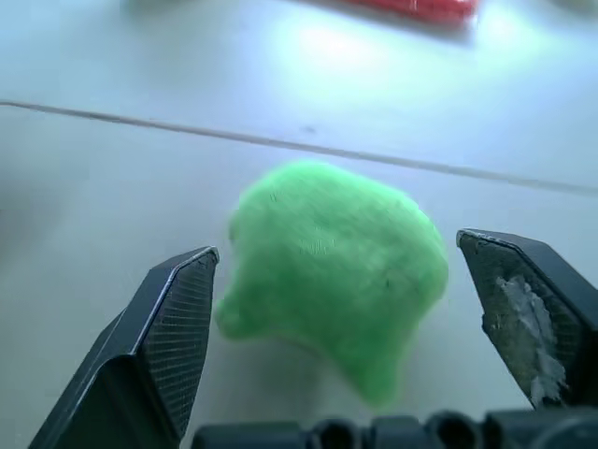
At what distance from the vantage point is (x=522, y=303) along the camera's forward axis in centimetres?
7.3

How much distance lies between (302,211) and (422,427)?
7.4 cm

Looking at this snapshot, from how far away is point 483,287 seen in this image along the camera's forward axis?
91 mm

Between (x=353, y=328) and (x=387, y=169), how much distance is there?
10.8 cm

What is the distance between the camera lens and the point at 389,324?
105 mm

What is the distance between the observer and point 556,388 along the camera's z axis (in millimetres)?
65

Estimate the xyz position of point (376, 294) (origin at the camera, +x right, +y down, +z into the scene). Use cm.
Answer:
(2.3, 2.0, 10.5)

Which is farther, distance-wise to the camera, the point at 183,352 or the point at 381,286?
the point at 381,286

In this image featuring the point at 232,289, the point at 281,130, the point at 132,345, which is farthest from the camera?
the point at 281,130

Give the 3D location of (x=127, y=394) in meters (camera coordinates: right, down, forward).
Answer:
(-0.028, 0.028, 0.061)

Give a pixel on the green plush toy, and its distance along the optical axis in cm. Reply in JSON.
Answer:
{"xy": [336, 257], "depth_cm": 11.1}

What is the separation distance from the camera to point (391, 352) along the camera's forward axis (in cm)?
10.6

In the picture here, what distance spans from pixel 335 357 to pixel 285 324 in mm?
18

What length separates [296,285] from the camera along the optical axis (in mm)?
108

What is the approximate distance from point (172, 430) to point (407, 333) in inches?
2.80

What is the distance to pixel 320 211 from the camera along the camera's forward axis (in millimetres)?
121

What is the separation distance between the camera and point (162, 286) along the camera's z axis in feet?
0.242
